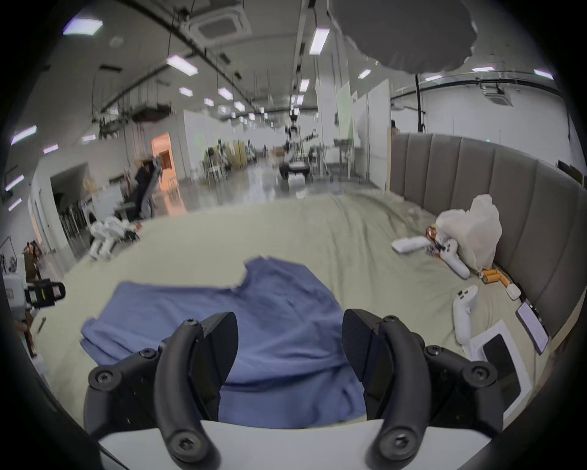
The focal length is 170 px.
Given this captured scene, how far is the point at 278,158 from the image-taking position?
6.251m

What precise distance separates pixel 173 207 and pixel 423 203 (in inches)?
167.62

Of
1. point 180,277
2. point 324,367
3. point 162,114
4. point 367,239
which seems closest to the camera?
point 324,367

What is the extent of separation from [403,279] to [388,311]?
0.342 ft

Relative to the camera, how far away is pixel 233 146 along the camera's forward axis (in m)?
5.968

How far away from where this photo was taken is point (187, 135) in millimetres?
4945

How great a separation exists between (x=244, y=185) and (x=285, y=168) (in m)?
1.052

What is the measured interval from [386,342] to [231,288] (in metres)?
0.361

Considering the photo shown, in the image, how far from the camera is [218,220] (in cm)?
74.5

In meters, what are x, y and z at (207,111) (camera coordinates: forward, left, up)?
(5.281, 3.497, 4.987)

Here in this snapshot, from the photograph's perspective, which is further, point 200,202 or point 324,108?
point 324,108

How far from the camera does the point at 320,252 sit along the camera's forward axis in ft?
1.542

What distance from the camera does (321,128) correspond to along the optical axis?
484.2 cm

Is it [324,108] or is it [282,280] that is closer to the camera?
[282,280]

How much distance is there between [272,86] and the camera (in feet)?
17.848

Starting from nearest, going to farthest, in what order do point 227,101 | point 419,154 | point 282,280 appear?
point 282,280, point 419,154, point 227,101

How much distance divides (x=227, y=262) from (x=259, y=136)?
6891 mm

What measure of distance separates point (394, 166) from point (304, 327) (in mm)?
946

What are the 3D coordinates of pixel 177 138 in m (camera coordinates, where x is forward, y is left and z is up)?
(4.905, 4.366, 3.629)

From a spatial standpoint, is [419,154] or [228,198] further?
[228,198]

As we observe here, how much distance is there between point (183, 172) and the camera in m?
5.441

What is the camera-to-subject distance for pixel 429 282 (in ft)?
1.033

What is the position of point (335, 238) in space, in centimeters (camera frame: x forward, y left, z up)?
(52.1, -12.7, -1.0)
